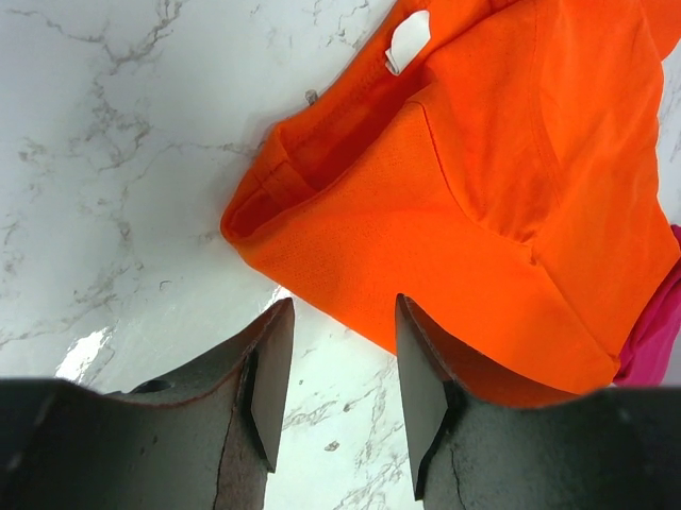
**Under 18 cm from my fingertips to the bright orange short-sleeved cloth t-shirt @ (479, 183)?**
Yes.

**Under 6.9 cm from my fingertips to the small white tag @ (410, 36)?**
No.

